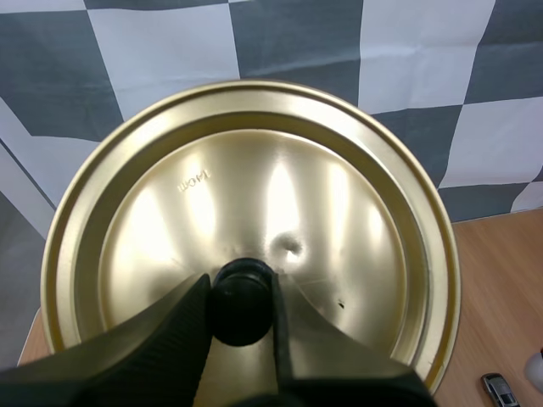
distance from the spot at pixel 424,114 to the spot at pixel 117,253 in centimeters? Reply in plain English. ~45.9 centimeters
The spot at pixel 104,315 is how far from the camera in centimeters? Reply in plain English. It's roughly 15.0 centimeters from the lens.
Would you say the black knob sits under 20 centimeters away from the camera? yes
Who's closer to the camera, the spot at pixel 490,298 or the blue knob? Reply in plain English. This image doesn't seem to have a blue knob in it.
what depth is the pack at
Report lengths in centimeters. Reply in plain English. I'd need a view that shows the pack, and this one doesn't.
